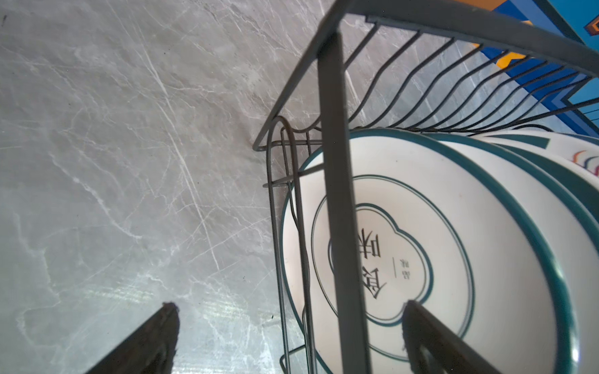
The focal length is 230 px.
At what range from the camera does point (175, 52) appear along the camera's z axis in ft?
0.655

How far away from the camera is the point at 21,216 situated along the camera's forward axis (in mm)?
150

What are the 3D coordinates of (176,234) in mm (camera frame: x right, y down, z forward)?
(-104, 37, 187)

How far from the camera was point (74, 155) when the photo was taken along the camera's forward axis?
16.5cm

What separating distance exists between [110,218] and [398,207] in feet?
0.691

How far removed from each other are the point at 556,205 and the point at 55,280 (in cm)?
30.0

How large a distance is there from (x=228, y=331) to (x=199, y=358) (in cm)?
2.8

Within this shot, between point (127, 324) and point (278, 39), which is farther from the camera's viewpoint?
point (278, 39)

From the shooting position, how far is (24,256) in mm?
149

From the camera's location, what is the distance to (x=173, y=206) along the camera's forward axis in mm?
188

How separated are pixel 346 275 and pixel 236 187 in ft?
0.507

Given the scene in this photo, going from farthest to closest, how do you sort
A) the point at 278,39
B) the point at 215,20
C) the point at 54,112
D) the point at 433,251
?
the point at 278,39 > the point at 215,20 > the point at 54,112 > the point at 433,251

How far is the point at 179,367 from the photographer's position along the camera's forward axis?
181 millimetres

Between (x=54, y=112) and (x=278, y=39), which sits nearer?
(x=54, y=112)

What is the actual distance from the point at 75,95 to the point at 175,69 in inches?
2.98

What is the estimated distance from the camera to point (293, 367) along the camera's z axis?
21.9 centimetres

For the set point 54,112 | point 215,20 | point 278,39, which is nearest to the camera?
point 54,112

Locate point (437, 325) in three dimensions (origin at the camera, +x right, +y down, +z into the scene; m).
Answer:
(0.047, 0.044, 0.080)

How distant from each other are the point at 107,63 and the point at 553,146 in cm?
33.0

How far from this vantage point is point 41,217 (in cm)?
15.4

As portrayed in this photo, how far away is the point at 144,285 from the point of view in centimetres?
17.6

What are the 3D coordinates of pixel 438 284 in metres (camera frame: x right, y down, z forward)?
(0.082, 0.054, 0.138)

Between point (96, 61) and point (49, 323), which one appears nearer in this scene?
point (49, 323)
